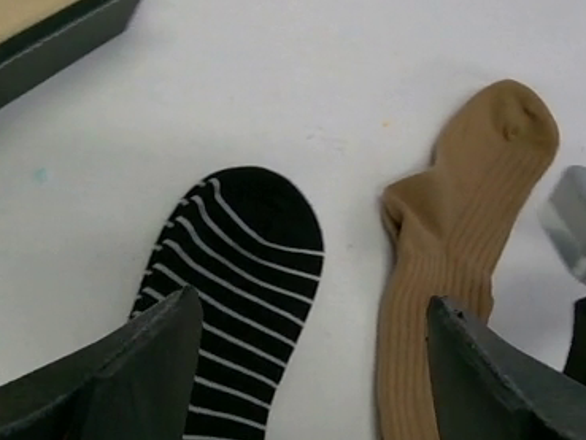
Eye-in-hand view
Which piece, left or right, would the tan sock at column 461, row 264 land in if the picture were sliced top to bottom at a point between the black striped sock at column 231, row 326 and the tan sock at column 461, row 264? Right
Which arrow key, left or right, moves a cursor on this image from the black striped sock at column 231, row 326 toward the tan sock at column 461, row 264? Right
